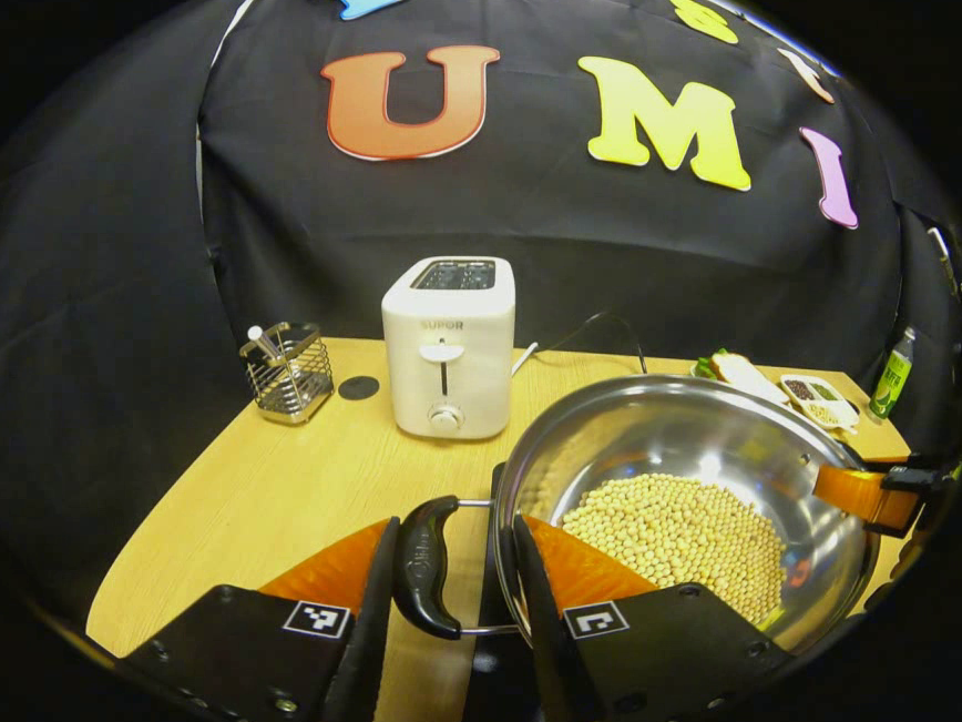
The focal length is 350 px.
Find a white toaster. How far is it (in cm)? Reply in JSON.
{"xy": [448, 306], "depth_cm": 26.6}
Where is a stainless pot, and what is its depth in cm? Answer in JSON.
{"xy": [650, 423], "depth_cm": 24.0}
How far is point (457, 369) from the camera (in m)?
0.288
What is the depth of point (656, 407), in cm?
23.9
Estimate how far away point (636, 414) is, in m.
0.239
